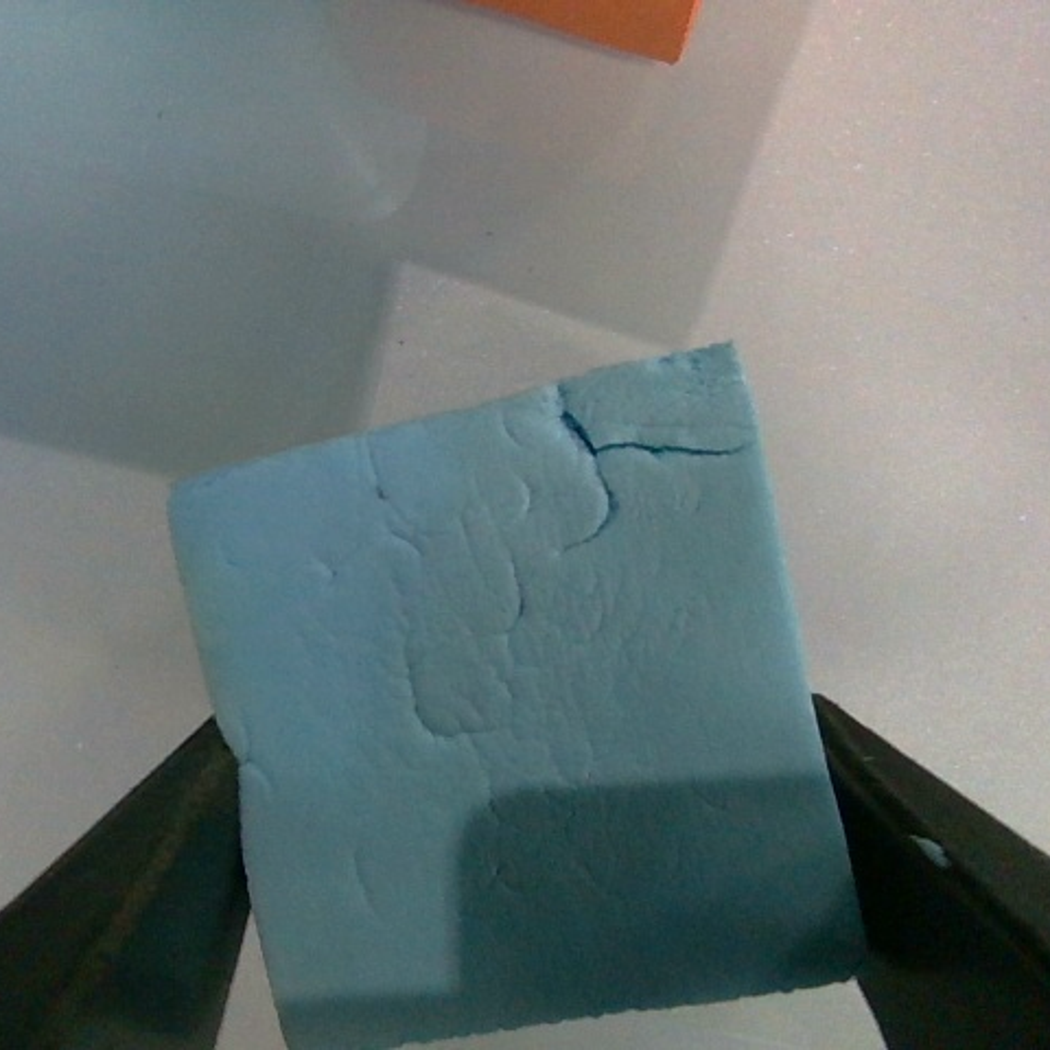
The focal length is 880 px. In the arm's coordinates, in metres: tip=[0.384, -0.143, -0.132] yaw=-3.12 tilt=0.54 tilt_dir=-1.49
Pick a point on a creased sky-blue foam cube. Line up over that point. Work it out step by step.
Creased sky-blue foam cube: at (510, 657)
Where the gripper would land: (519, 720)
Gap right in the image ≈ -0.002 m
Gap up in the image ≈ 0.009 m
Image right, in the arm's axes = (cos(yaw), sin(yaw)) = (cos(-3.12), sin(-3.12)) = (-1.000, -0.022)
Image up, in the arm's axes = (-sin(yaw), cos(yaw)) = (0.022, -1.000)
Move = gap right · image right + gap up · image up = -0.002 · (-1.000, -0.022) + 0.009 · (0.022, -1.000) = (0.002, -0.009) m
New position = tip + move = (0.384, -0.143) + (0.002, -0.009) = (0.386, -0.152) m
Distance to move = √(0.002² + (-0.009)²) = 0.009 m
Lined up to begin with (within 0.02 m)? 0.009 < 0.02, so yes
